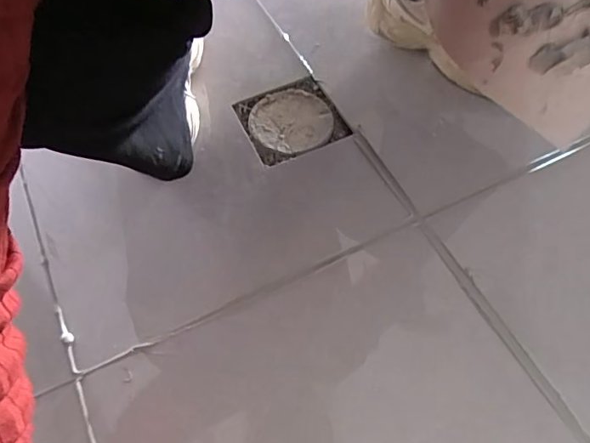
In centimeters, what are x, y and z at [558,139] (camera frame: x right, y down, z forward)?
(18.5, -5.7, 34.5)

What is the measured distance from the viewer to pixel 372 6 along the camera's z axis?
0.693 metres

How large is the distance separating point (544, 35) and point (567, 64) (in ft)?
0.081

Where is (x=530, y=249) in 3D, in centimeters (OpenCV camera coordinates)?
(26.1, 3.1, 54.7)

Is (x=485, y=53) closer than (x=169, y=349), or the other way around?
(x=485, y=53)

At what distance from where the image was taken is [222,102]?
0.653 m

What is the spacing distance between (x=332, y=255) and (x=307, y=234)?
0.039 meters

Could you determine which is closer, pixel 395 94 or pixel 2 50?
pixel 2 50

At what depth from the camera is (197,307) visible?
1.667ft

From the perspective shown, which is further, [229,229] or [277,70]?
[277,70]

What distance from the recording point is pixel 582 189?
587 mm

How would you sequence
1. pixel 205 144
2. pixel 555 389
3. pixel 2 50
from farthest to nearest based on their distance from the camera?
pixel 205 144, pixel 555 389, pixel 2 50

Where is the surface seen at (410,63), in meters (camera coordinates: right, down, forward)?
(0.163, -0.224, 0.696)

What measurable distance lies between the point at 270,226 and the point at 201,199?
8.9 centimetres

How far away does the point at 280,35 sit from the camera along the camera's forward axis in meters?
0.709

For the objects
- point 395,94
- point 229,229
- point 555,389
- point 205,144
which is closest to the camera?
point 555,389

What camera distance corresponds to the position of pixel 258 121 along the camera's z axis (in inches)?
25.23

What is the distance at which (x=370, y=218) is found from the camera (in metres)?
0.566

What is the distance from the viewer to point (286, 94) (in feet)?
2.181

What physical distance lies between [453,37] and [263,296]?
1.003 ft

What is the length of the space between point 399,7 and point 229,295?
435 millimetres

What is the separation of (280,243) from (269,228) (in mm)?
23

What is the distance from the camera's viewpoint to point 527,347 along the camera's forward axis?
0.490m
